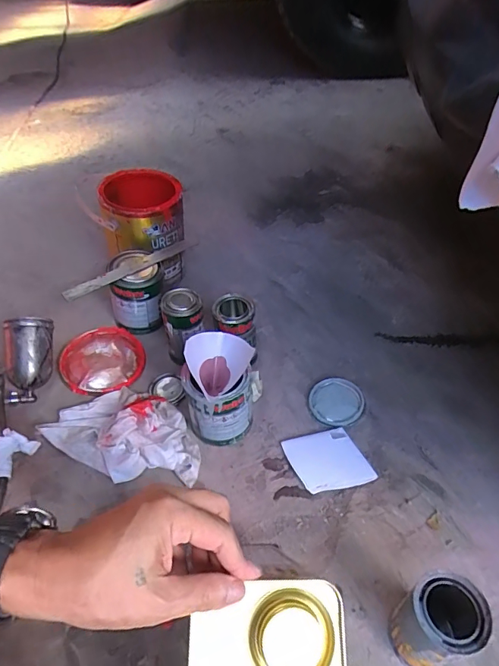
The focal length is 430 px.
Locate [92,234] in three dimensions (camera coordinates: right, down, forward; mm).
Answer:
(-335, -210, 919)

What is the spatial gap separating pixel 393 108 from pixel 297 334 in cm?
112.7

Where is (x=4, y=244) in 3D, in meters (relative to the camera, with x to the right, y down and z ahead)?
(-0.574, -0.207, 1.007)

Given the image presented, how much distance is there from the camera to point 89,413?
702 mm

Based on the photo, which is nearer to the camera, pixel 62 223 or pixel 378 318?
pixel 378 318

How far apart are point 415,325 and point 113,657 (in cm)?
71.7

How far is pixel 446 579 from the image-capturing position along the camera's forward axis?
0.44 meters

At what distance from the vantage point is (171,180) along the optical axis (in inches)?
33.26

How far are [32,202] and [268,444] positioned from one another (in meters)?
0.86

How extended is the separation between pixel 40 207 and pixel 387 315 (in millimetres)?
866

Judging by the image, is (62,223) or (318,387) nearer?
(318,387)

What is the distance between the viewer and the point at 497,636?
1.677ft

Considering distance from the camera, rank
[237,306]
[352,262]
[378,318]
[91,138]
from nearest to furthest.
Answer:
1. [237,306]
2. [378,318]
3. [352,262]
4. [91,138]

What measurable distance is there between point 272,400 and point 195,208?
62.1cm

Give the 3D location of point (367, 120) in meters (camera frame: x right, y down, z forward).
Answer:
(0.408, -0.734, 1.486)

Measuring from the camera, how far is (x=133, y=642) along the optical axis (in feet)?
1.69

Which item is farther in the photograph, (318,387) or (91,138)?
(91,138)

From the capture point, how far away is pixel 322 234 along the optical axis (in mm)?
1062

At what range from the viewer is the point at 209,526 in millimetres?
288

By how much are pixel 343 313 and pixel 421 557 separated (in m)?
0.45

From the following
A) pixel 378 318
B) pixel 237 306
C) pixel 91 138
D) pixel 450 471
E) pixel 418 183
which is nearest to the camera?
pixel 450 471

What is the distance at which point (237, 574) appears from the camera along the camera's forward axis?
0.961 feet

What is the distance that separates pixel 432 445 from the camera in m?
0.68
